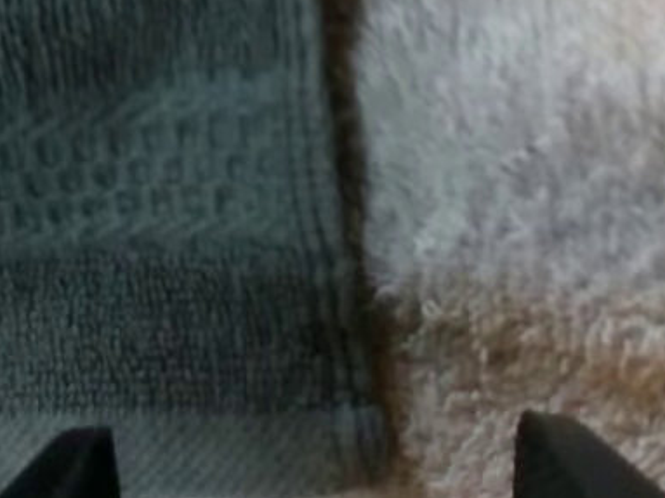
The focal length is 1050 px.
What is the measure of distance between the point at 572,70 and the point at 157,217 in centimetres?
6.3

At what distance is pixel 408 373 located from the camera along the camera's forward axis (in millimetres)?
162

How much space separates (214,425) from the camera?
163 mm

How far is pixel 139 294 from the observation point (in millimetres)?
161

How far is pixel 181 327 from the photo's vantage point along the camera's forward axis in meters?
0.160

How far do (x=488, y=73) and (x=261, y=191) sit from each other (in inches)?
1.44

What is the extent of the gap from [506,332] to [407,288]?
0.62 inches

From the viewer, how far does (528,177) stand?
0.153 meters

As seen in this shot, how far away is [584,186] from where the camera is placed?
0.493 feet

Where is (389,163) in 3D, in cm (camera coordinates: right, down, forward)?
(0.9, -1.3, 15.9)

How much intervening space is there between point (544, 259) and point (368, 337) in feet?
0.093

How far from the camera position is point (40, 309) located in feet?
0.543

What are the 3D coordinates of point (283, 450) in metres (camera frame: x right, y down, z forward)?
(-0.007, 0.031, 0.161)

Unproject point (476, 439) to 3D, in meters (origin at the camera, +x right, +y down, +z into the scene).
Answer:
(0.021, 0.028, 0.159)

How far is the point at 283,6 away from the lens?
15.6 cm

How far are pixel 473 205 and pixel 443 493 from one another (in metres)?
0.044

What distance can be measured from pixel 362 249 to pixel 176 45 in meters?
0.041

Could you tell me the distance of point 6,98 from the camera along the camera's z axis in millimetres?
160
